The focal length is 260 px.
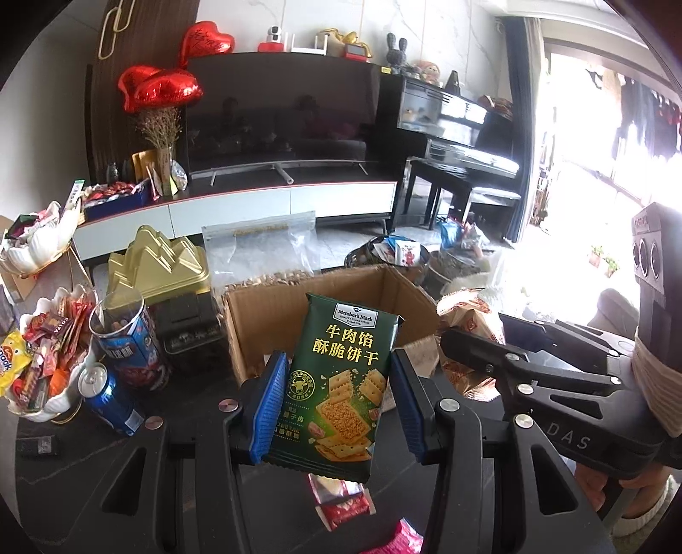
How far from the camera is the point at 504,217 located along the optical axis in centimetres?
189.7

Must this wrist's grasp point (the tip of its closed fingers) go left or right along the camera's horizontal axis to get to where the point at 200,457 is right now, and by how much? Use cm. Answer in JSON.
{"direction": "left", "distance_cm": 3.7}

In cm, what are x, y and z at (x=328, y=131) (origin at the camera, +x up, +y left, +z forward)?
(100.0, 5.7, 143.3)

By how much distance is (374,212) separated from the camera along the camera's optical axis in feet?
5.213

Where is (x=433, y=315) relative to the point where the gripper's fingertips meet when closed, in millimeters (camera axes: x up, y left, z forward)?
(2, -119, 179)

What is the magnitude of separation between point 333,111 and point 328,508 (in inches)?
69.39

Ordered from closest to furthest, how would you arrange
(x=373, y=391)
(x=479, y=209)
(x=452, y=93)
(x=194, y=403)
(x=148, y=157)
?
(x=373, y=391)
(x=194, y=403)
(x=148, y=157)
(x=452, y=93)
(x=479, y=209)

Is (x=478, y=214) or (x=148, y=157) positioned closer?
(x=148, y=157)

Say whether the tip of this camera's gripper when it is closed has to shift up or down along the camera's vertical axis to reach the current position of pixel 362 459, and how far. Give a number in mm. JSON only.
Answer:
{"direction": "down", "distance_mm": 39}

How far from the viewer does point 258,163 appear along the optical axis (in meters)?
1.393

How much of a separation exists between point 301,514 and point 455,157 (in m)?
1.817

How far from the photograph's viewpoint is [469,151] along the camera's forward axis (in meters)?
1.410

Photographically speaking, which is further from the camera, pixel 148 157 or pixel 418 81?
pixel 418 81

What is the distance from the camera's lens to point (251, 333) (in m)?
0.347

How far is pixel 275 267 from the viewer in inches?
18.79

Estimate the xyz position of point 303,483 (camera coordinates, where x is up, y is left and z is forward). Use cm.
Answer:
(-23.9, 4.3, 25.8)

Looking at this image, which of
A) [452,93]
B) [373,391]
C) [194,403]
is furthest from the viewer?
[452,93]

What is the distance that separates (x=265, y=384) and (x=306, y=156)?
166.1 cm

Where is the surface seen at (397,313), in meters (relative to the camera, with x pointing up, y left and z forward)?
(-0.035, -0.089, 0.383)

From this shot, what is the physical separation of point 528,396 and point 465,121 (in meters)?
2.206

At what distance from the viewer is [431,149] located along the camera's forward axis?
129.8 cm

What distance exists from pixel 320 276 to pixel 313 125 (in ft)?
4.699

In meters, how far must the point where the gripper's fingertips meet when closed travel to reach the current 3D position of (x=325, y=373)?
0.017

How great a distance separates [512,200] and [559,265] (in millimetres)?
980

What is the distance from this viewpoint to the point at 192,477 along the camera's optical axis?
233 millimetres

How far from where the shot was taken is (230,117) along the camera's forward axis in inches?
45.11

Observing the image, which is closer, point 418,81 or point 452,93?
point 418,81
